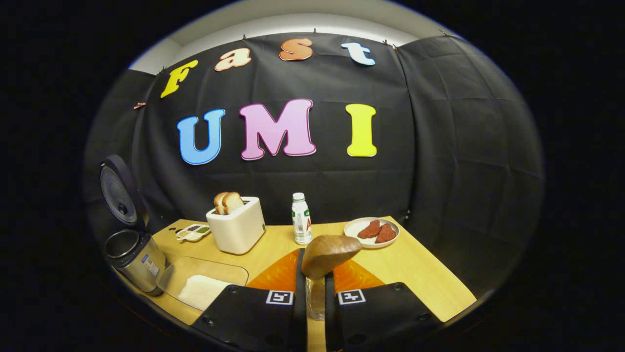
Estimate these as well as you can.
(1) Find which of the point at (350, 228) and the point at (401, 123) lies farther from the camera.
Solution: the point at (401, 123)
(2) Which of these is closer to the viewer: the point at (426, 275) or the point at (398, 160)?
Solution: the point at (426, 275)
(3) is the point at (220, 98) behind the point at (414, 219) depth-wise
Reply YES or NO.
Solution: NO
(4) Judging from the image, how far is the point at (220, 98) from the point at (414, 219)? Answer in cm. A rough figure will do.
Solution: 136 cm
